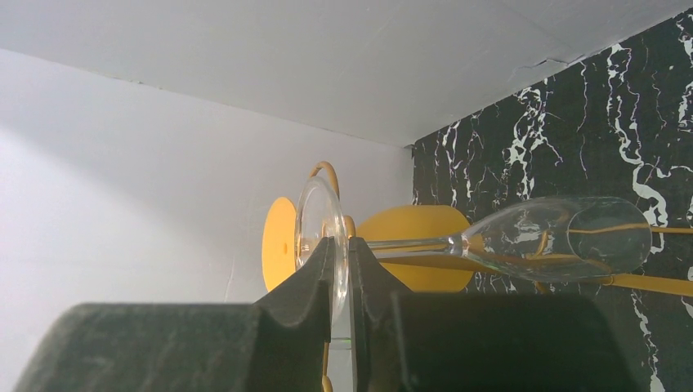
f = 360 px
Q: Do you think the surface at (637,109) or the surface at (570,276) is closer to the camera?
A: surface at (570,276)
Q: The surface at (650,349) vs the surface at (254,273), which is nearer the lens?
A: surface at (650,349)
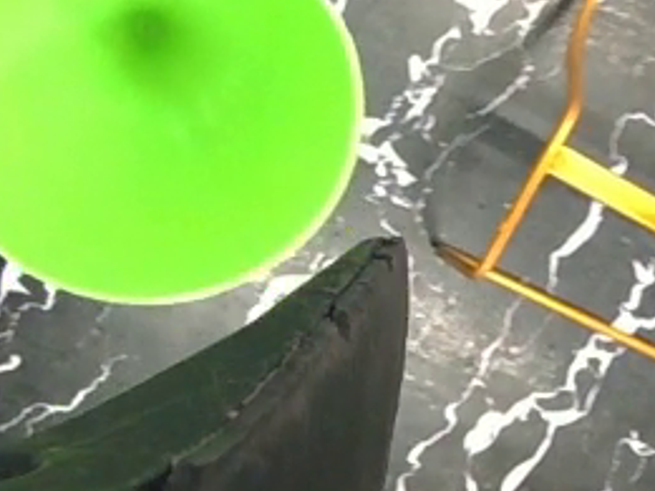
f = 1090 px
Q: Do you think the surface at (170,472) or the surface at (268,341) is closer to the camera?
A: surface at (170,472)
Q: The surface at (212,285) vs the surface at (185,318), which is nearer the lens?
A: surface at (212,285)
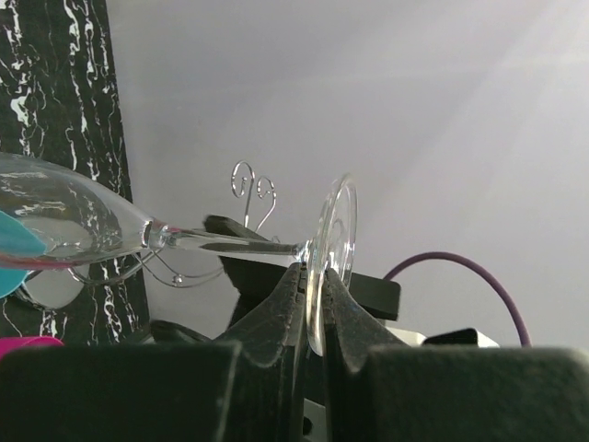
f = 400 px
Q: Do you think the surface at (436,262) or the surface at (10,284) is closer to the camera?
A: surface at (10,284)
Q: The surface at (156,154) vs the surface at (43,122), which is nearer the lens?
A: surface at (43,122)
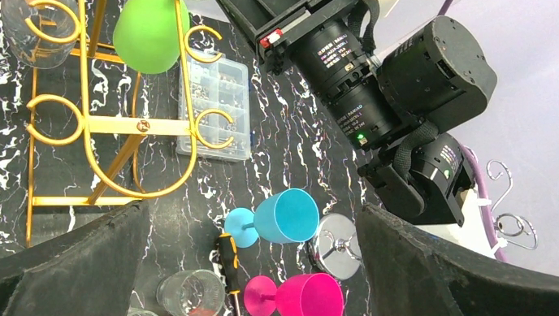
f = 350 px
Q: Do you think the surface at (517,244) or the surface at (242,293) is closer to the camera?
A: surface at (242,293)
Q: The surface at (391,205) vs the surface at (69,313), which is nearer the lens?
A: surface at (69,313)
